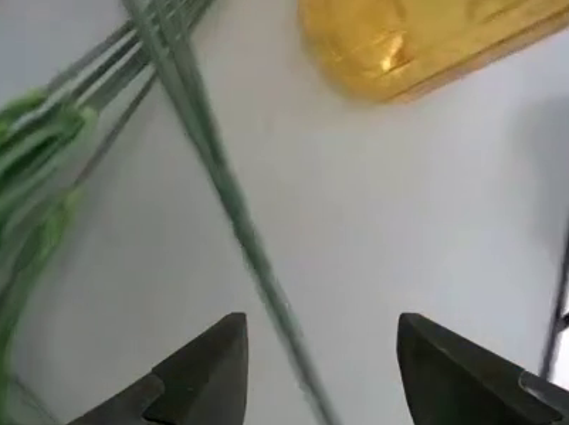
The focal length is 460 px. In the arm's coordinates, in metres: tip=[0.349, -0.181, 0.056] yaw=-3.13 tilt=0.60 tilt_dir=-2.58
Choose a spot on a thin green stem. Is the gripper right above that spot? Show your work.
Thin green stem: pixel (236, 225)
Spot straight below the gripper: (226, 305)
Gap right in the picture: about 0.003 m
Gap up in the picture: about 0.028 m
Picture right, in the arm's axes = (cos(yaw), sin(yaw)) = (cos(-3.13), sin(-3.13)) = (-1.000, -0.012)
Picture up, in the arm's axes = (-sin(yaw), cos(yaw)) = (0.012, -1.000)
Move = gap right * picture right + gap up * picture up = 0.003 * (-1.000, -0.012) + 0.028 * (0.012, -1.000) = (-0.003, -0.028) m
New position = tip + move = (0.349, -0.181) + (-0.003, -0.028) = (0.346, -0.209) m
Length of the move = sqrt((-0.003)^2 + (-0.028)^2) = 0.028 m
Lined up (within 0.02 m)? 0.028 >= 0.02, so no
